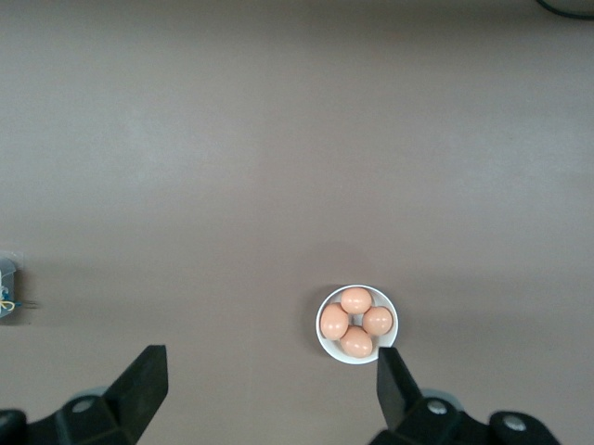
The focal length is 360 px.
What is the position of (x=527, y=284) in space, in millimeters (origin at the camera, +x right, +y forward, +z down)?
(358, 558, 94)

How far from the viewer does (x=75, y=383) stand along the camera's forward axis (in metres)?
0.586

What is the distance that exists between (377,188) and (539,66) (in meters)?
0.301

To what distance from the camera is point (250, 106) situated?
0.544m

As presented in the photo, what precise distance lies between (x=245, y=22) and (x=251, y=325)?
466mm

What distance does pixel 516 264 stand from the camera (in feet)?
1.824

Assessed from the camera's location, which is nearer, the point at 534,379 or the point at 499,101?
the point at 499,101

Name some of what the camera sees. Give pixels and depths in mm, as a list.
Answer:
- bowl (357, 323): 542 mm
- box (7, 295): 561 mm

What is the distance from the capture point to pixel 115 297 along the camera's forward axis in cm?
57.4

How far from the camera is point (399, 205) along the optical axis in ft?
1.811

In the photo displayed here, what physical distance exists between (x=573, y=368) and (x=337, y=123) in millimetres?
540

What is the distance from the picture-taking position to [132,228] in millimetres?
564

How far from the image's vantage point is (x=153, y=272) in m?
0.569

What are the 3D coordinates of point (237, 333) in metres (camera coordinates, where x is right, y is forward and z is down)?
(-0.099, 0.574, 0.175)

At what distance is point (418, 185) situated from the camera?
549 millimetres

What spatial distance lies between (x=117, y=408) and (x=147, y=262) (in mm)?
492
